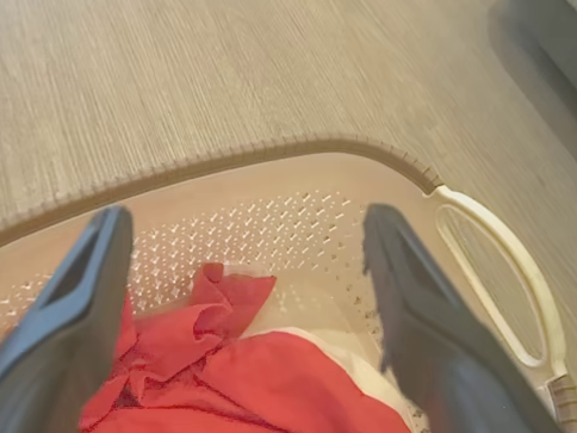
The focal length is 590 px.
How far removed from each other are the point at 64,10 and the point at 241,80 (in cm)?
19.3

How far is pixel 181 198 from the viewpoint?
333 millimetres

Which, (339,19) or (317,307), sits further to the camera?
(339,19)

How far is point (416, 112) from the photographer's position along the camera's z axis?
1.899ft

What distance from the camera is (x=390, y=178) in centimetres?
35.7

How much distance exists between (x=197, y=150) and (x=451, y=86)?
279 millimetres

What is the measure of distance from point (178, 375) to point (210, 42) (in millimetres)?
339

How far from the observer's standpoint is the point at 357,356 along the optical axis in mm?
443

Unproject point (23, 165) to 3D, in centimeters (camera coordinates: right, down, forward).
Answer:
(-22.3, -4.3, 47.5)

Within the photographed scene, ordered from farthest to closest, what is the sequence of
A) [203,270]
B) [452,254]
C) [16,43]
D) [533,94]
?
[533,94], [16,43], [203,270], [452,254]

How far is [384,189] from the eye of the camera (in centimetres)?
36.2

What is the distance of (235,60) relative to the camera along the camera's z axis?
1.863 ft

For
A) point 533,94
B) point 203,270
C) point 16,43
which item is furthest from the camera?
point 533,94

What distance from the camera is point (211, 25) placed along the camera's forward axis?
58.3cm

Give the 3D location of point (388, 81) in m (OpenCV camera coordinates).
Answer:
(0.100, -0.139, 0.590)

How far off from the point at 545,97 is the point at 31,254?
21.22 inches

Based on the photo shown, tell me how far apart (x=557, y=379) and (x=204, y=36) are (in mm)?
439

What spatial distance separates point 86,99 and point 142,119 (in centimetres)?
5.5

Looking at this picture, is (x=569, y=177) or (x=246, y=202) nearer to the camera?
(x=246, y=202)

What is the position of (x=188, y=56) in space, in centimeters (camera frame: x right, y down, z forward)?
(-10.0, -15.8, 55.8)

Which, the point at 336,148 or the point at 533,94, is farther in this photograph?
the point at 533,94

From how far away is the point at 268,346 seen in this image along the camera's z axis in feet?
1.215

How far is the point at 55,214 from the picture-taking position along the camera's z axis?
29.1 centimetres
